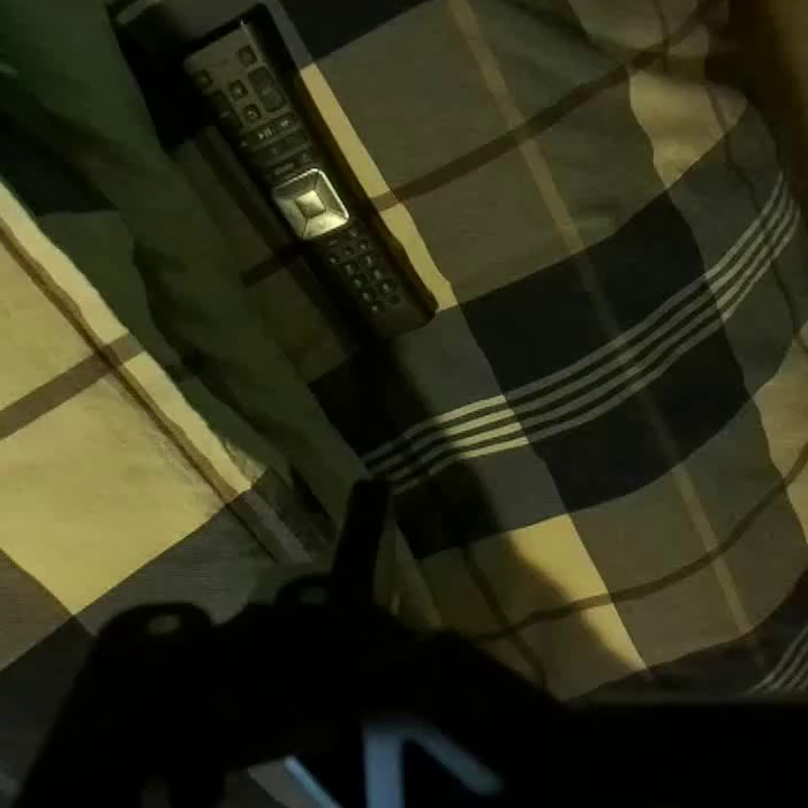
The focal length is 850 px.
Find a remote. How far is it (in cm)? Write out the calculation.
Position in the image: (267, 126)
Edges: (215, 32), (397, 335)
Apparent size = √((397 - 215)² + (335 - 32)²) = 353 px
Real size ≈ 19.2 cm
Depth = focal length × real size / apparent size = 850 × 19.2 / 353 = 46.2 cm
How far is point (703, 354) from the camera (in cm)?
54.3
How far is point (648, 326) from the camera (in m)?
0.52
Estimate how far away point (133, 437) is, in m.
0.32
